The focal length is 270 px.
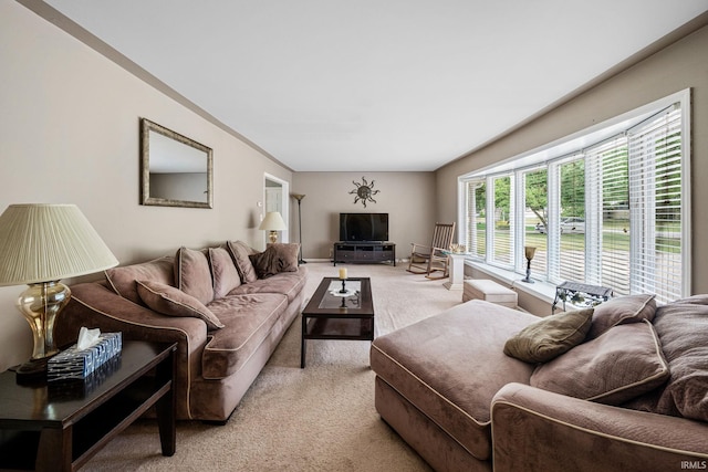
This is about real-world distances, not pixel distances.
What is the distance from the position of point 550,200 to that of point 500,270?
4.60ft

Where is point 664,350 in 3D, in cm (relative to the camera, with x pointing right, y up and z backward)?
(107, -40, -93)

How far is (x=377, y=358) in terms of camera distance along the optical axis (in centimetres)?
153

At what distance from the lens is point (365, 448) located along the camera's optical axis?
4.62ft

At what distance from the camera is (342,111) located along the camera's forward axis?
9.61ft

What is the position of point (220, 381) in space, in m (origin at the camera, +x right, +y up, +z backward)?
(-0.76, -0.83, -1.53)

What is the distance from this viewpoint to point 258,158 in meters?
4.75

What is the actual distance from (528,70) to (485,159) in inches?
96.6

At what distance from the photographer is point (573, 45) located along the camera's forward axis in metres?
1.78

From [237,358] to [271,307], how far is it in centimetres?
69

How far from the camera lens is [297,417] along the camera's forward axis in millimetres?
1620

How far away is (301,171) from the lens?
6859 millimetres

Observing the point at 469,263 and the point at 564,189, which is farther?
the point at 469,263

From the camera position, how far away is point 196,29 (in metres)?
1.64

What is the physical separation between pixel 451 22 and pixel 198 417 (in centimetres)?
271

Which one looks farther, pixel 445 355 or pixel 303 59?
pixel 303 59

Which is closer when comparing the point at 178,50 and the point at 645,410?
the point at 645,410

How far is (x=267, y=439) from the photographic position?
1.46 metres

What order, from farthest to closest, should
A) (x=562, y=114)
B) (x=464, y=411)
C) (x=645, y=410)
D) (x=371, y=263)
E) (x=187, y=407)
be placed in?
1. (x=371, y=263)
2. (x=562, y=114)
3. (x=187, y=407)
4. (x=464, y=411)
5. (x=645, y=410)

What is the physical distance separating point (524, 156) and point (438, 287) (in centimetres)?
231

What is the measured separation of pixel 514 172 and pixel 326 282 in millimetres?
3178

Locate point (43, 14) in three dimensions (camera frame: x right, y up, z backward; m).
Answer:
(-1.75, 1.25, -1.53)

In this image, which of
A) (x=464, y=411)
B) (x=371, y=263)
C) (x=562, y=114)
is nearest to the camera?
(x=464, y=411)
